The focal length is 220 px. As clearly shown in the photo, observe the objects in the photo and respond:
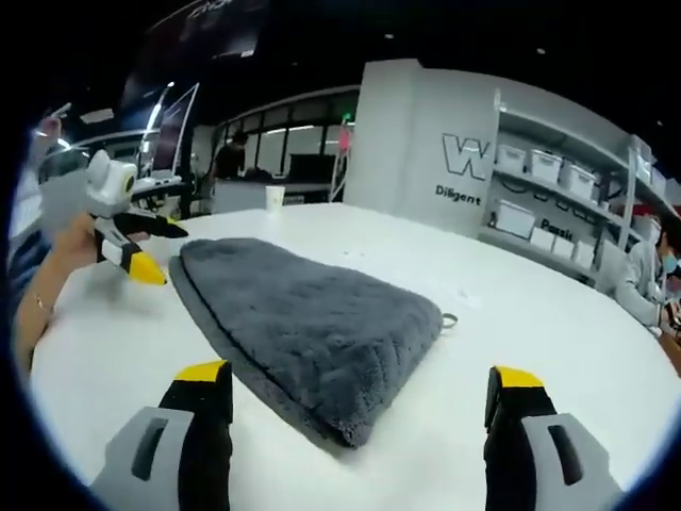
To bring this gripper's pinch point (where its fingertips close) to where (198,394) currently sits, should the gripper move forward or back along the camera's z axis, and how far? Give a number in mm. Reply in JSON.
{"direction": "back", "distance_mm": 63}

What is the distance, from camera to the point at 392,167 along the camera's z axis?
2.387 m

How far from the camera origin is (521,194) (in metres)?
1.799

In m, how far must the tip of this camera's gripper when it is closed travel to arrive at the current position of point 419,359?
0.079

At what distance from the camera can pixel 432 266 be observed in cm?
44.2

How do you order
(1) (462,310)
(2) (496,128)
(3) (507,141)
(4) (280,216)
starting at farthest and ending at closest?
(3) (507,141) > (2) (496,128) > (4) (280,216) > (1) (462,310)

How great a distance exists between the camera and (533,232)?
5.056 ft

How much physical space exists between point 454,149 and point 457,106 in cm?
54.3

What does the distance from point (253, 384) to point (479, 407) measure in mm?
186

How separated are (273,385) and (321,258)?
0.277m

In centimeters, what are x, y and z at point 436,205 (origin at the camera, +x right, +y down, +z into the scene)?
(96.5, -65.4, 235.3)

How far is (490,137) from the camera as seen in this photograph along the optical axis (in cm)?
182.5

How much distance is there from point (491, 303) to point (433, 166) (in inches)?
92.59

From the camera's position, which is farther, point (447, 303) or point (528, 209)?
point (528, 209)

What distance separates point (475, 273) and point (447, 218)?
2.121m

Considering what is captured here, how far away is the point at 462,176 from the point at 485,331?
2.390m

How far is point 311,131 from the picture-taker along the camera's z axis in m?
3.264

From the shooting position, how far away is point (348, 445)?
4.37 inches

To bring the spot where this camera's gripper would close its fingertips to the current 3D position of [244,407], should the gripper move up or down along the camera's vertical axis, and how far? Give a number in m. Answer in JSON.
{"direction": "down", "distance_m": 0.046}

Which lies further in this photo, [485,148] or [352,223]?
[485,148]

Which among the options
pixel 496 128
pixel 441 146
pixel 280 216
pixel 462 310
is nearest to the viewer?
pixel 462 310

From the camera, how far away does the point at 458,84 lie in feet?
5.760

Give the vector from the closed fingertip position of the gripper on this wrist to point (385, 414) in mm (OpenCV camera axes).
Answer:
(14, 55, 10)

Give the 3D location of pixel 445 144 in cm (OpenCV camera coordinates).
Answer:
(105.0, -133.4, 210.1)

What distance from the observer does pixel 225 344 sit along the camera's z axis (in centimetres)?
16.9

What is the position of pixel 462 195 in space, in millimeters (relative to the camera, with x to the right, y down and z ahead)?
(1219, -754, 2179)

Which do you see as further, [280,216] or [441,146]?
[441,146]
